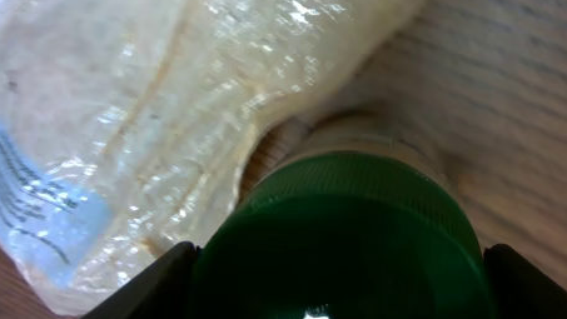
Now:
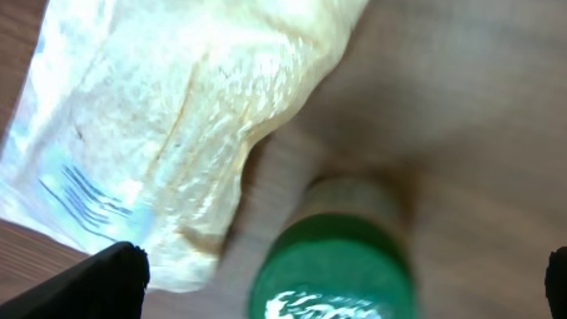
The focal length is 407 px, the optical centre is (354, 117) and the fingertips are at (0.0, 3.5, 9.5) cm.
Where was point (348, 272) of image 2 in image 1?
out of view
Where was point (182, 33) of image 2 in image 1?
out of view
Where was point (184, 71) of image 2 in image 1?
[173, 5]
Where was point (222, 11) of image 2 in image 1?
out of view
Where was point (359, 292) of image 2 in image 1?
out of view
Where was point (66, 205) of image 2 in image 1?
out of view
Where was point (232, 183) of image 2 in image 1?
[230, 179]
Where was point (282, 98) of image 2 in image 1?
[316, 63]
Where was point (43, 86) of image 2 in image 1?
out of view
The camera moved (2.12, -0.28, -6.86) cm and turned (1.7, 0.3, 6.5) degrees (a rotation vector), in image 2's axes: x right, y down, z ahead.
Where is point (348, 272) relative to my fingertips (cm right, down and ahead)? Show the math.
Same point in image 1: out of view, so can't triangulate
Estimated depth ≈ 14.4 cm
Right of the camera = (x - centre x) · depth / focal length = (348 - 354) · 14.4 / 407 = -0.2 cm
Down from the camera = (y - centre y) · depth / focal length = (272 - 117) · 14.4 / 407 = 5.5 cm
From the fingertips = (right, down, depth) - fingertips = (-0.2, 5.5, 14.4) - (0.0, 3.5, 9.5) = (-0.2, 2.0, 4.9) cm
Between the fingers? no
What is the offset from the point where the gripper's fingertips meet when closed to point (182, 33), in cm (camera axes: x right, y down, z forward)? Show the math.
Same point in image 1: out of view, so can't triangulate
Estimated depth ≈ 19.6 cm
Right of the camera = (x - centre x) · depth / focal length = (182 - 354) · 19.6 / 407 = -8.3 cm
Down from the camera = (y - centre y) · depth / focal length = (33 - 117) · 19.6 / 407 = -4.0 cm
From the fingertips = (right, down, depth) - fingertips = (-8.3, -4.0, 19.6) - (0.0, 3.5, 9.5) = (-8.3, -7.5, 10.1) cm
Between the fingers? no
